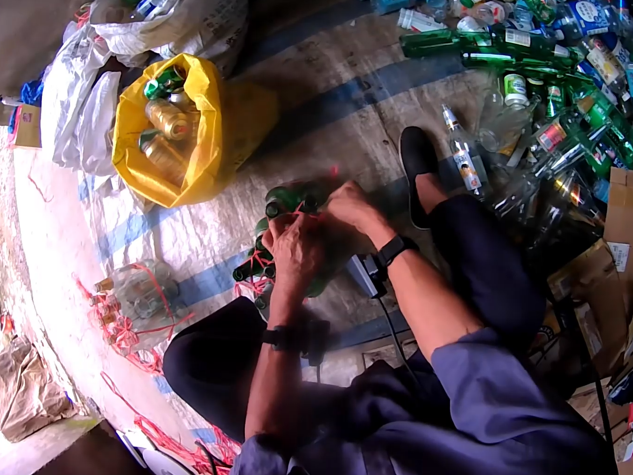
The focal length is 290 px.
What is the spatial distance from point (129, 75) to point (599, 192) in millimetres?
1600

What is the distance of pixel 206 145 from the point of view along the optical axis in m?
0.55

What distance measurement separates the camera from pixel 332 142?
72.7 centimetres

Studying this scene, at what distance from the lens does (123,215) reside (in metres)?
0.91

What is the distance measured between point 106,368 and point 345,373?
1208 mm

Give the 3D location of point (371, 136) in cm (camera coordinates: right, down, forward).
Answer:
(14.1, -26.1, 70.5)

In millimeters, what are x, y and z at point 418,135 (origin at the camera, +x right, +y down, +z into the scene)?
(245, -247, 633)

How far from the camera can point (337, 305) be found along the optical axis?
76.4 centimetres

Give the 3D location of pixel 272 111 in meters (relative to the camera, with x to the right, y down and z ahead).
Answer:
(-0.120, -0.335, 0.710)

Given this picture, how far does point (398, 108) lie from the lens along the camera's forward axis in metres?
0.69

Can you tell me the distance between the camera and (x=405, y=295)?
348 millimetres

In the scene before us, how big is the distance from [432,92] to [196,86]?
0.60 meters

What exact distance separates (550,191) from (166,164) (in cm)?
96.9

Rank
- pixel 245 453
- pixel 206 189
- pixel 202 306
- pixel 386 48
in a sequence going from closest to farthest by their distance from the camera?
pixel 245 453 → pixel 206 189 → pixel 386 48 → pixel 202 306

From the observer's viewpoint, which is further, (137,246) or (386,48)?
(137,246)

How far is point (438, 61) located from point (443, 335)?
734 millimetres

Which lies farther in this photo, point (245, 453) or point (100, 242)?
point (100, 242)

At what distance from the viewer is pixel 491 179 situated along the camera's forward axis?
638 mm

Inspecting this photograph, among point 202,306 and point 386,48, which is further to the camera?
point 202,306

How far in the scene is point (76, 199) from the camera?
0.96 metres

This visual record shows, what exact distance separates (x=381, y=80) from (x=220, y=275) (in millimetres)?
726

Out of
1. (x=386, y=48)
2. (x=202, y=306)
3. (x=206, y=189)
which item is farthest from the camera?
(x=202, y=306)

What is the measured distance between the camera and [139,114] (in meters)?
0.62
